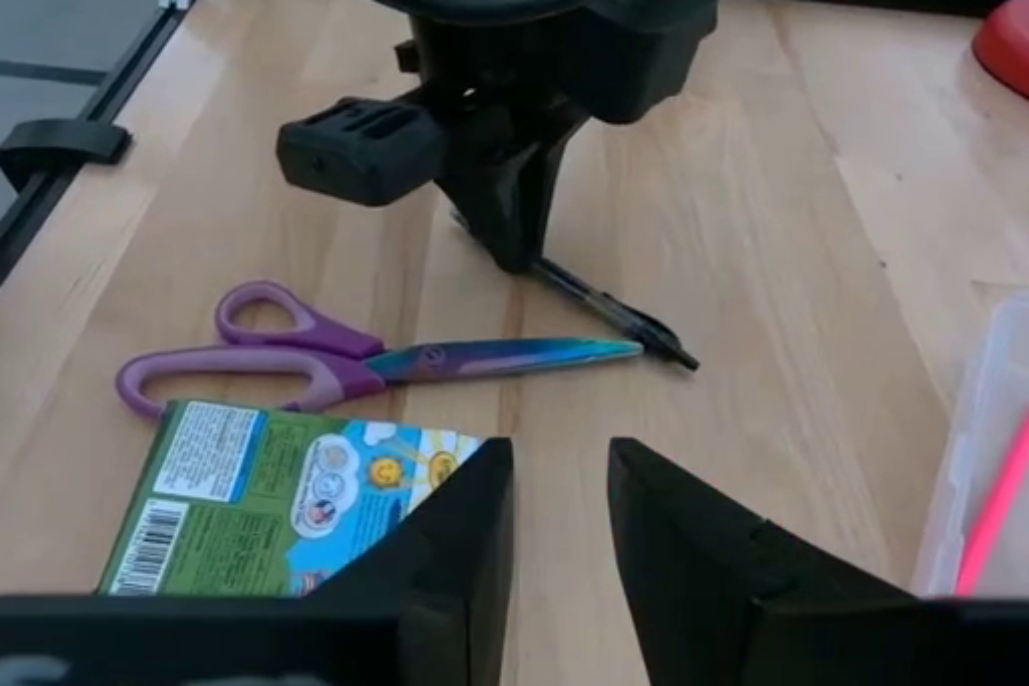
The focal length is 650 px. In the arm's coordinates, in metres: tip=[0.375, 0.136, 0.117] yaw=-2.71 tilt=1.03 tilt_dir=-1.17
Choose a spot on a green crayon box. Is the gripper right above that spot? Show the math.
Green crayon box: at (285, 486)
Spot straight below the gripper: (510, 654)
Offset right in the picture ~ -0.073 m
Offset up in the picture ~ 0.041 m
Picture right, in the arm's axes = (cos(yaw), sin(yaw)) = (cos(-2.71), sin(-2.71)) = (-0.908, -0.418)
Picture up, in the arm's axes = (-sin(yaw), cos(yaw)) = (0.418, -0.908)
Move = offset right * picture right + offset up * picture up = -0.073 * (-0.908, -0.418) + 0.041 * (0.418, -0.908) = (0.083, -0.007) m
New position = tip + move = (0.375, 0.136) + (0.083, -0.007) = (0.458, 0.129) m
Length of the move = sqrt(0.083**2 + (-0.007)**2) = 0.083 m
Lined up (within 0.02 m)? 0.083 >= 0.02, so no
